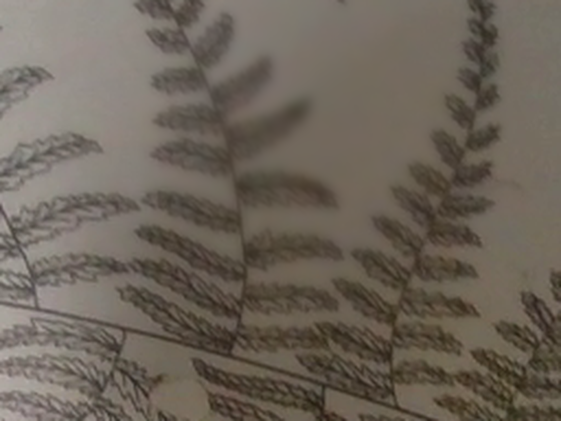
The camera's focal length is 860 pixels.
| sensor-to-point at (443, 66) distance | 94 mm |
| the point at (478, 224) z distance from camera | 97 mm |
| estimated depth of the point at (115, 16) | 95 mm |
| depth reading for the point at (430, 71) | 94 mm |
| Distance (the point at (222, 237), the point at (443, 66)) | 31 mm |
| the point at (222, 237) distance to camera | 100 mm |
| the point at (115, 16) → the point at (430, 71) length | 35 mm |
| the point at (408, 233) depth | 98 mm |
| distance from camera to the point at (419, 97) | 95 mm |
